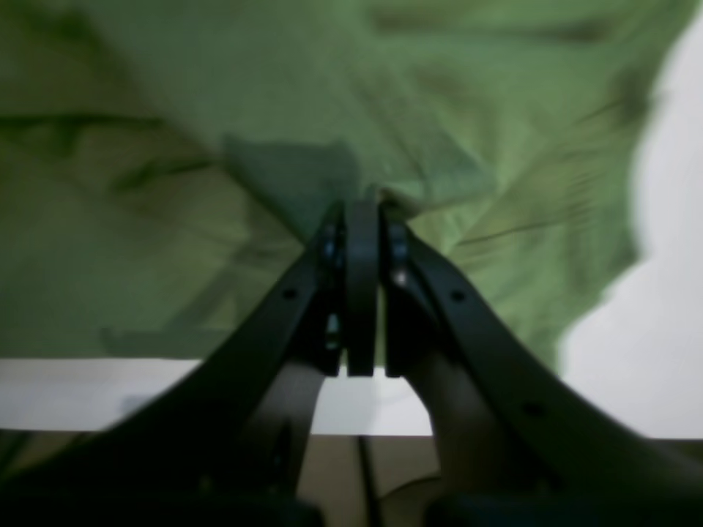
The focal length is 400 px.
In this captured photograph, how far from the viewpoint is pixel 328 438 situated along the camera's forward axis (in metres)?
0.23

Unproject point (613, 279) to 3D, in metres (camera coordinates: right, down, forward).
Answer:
(0.139, 0.009, 0.205)

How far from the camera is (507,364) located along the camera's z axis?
65 mm

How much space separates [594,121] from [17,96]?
219mm

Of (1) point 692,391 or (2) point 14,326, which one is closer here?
(2) point 14,326

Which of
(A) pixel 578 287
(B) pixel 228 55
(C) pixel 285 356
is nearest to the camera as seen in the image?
(C) pixel 285 356

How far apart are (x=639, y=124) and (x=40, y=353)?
0.28 meters

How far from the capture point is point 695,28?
0.15 meters

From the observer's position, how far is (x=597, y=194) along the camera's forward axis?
0.18m

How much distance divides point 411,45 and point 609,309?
0.17 metres

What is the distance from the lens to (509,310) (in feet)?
0.63

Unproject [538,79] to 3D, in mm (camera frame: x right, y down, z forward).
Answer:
(75, -74, 156)

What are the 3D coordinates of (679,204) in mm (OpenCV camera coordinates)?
(163, -29, 190)

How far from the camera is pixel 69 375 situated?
0.630ft

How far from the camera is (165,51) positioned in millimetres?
134

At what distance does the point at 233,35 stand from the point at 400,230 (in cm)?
9.2

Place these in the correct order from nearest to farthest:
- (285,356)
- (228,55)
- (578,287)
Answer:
1. (285,356)
2. (228,55)
3. (578,287)

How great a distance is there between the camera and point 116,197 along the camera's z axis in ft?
0.52

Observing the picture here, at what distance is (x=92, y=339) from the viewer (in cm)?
17.8

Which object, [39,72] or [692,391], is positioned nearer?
[39,72]

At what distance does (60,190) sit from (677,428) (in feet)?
1.26

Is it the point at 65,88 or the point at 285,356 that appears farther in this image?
the point at 65,88

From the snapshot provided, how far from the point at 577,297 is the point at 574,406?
170 millimetres
